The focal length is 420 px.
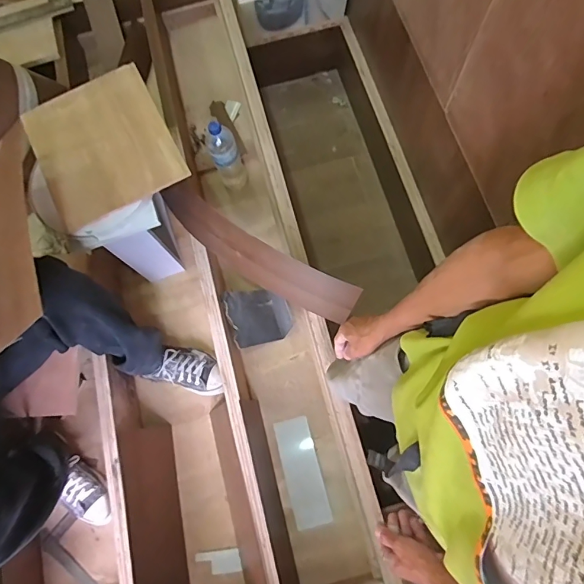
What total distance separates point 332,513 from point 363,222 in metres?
0.95

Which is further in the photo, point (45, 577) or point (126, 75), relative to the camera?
point (45, 577)

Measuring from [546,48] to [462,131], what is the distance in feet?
1.08

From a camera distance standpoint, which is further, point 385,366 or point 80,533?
point 80,533

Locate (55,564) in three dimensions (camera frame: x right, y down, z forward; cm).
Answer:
(-61.6, 70.9, 109.3)

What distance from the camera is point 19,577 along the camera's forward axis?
3.401 feet

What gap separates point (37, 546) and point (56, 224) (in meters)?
0.85

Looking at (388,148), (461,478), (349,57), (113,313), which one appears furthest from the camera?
(349,57)

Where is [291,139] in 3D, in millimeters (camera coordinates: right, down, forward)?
(-3, -564, 1570)

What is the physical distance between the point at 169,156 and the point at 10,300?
1.447ft

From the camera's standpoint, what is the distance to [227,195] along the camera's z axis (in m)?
1.31

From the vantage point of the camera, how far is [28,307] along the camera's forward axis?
66.3cm

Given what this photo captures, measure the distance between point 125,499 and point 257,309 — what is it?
0.55 meters

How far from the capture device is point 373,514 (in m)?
0.90

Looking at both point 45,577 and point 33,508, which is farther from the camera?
point 45,577

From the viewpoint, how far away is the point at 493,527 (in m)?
0.33

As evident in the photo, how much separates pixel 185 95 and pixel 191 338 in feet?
2.79

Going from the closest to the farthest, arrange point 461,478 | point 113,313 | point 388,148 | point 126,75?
point 461,478
point 113,313
point 126,75
point 388,148

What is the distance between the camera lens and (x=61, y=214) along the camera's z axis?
92.0cm

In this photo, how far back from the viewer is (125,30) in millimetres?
1429

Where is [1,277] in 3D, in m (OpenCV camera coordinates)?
(-0.489, -0.024, 0.711)

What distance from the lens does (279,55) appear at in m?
1.61

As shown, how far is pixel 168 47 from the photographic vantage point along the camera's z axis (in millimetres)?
1442
